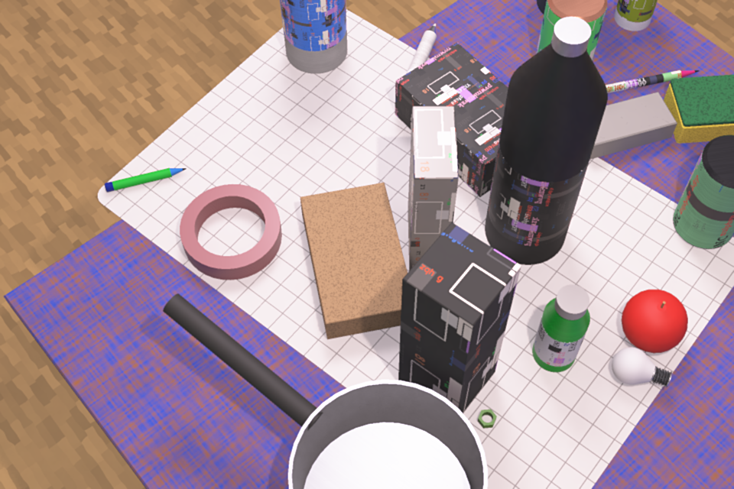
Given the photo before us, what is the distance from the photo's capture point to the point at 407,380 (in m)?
0.966

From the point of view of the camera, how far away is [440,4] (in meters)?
2.278

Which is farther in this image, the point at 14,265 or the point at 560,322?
the point at 14,265

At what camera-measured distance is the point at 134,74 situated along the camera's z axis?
85.84 inches

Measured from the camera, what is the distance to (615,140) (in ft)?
3.647

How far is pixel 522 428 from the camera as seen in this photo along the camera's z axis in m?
0.965

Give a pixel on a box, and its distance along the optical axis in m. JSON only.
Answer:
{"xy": [455, 315], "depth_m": 0.792}

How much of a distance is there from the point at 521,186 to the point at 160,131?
1306 mm

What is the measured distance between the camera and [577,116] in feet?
2.804

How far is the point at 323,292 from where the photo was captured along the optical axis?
39.51 inches

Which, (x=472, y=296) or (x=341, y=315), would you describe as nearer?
(x=472, y=296)

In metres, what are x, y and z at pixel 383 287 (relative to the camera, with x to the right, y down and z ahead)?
(0.017, 0.044, 1.005)

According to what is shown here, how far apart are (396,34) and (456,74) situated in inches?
45.31

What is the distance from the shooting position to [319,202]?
1060 millimetres

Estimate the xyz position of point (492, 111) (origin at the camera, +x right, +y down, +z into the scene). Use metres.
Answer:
(0.137, -0.145, 1.088)

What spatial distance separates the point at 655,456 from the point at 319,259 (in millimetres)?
383

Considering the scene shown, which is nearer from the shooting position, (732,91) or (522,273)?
(522,273)

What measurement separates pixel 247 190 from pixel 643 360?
1.478 feet
